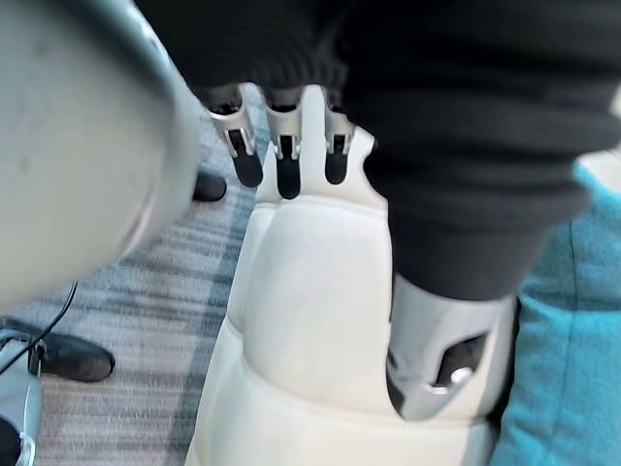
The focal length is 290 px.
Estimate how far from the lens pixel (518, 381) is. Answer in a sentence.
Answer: The depth is 31.0 cm.
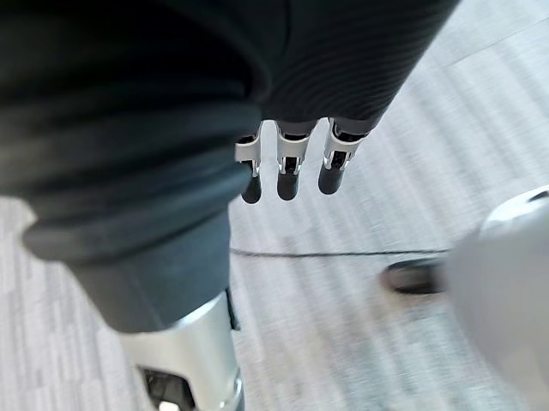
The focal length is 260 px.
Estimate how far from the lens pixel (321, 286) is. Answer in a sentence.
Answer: The depth is 55.1 cm.
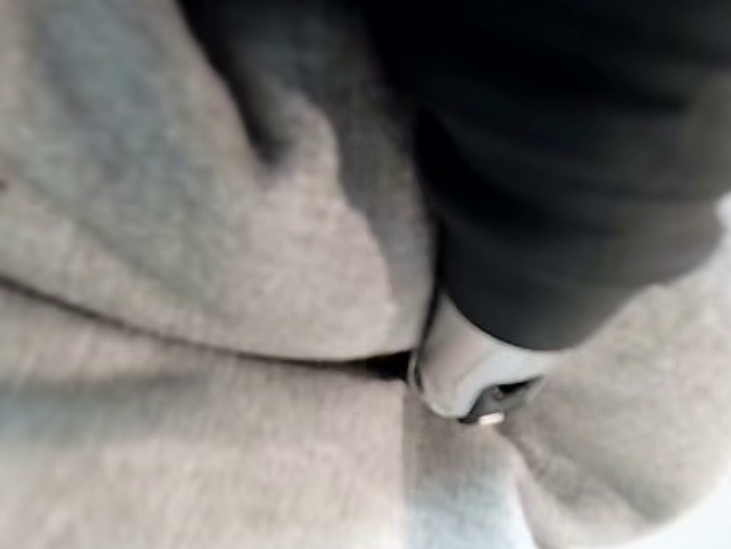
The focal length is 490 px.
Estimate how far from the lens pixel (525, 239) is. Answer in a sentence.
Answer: The depth is 6.2 cm.
